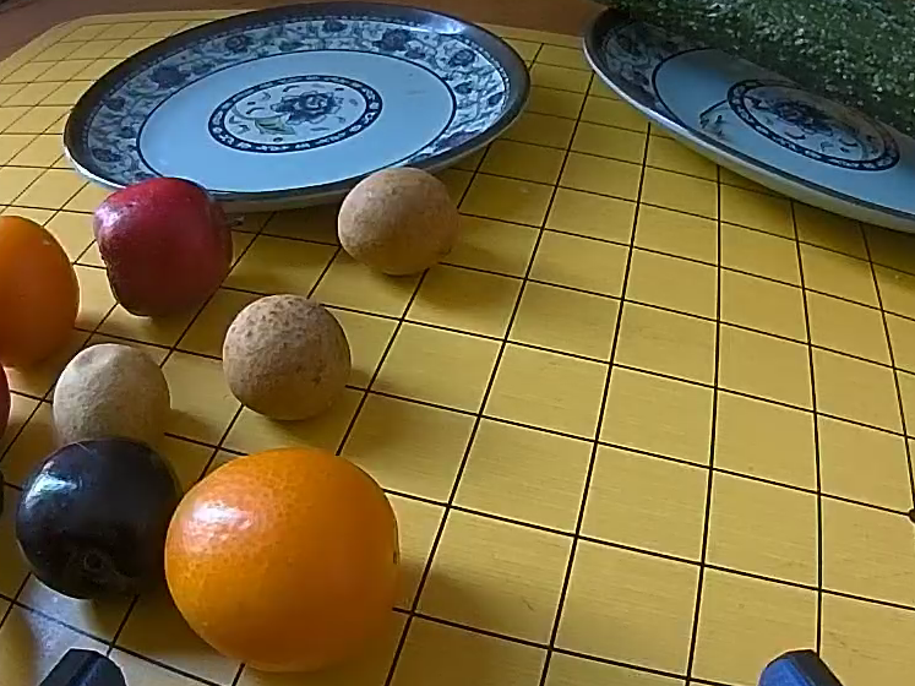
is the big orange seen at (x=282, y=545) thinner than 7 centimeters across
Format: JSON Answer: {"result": true}
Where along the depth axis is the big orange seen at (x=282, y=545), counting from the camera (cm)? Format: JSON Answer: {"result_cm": 9.8}
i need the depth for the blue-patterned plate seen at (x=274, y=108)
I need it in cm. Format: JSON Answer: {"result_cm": 22.8}
